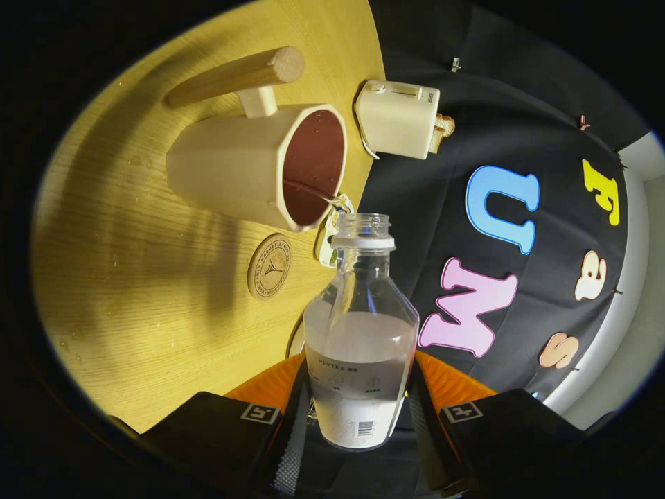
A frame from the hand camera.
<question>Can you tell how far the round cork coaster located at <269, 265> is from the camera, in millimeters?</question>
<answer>237</answer>
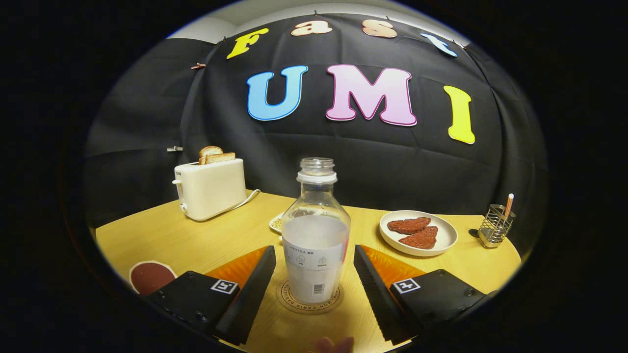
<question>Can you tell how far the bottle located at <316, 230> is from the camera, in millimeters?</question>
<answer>107</answer>
